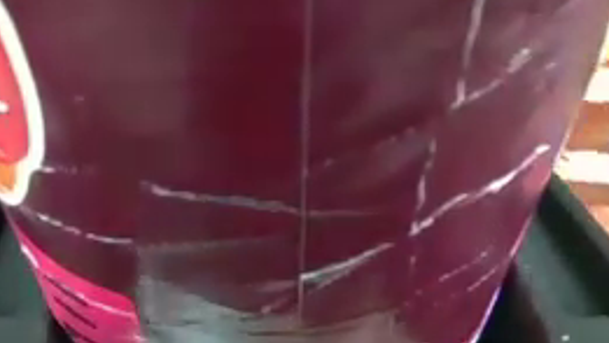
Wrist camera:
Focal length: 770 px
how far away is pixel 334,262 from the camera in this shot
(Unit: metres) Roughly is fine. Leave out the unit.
0.07
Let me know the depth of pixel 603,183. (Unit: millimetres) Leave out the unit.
397
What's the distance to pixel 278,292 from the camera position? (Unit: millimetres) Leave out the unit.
70
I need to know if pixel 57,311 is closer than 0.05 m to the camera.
no
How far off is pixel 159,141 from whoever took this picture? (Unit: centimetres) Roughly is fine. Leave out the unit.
5
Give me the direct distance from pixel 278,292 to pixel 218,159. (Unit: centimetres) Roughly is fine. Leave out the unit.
2
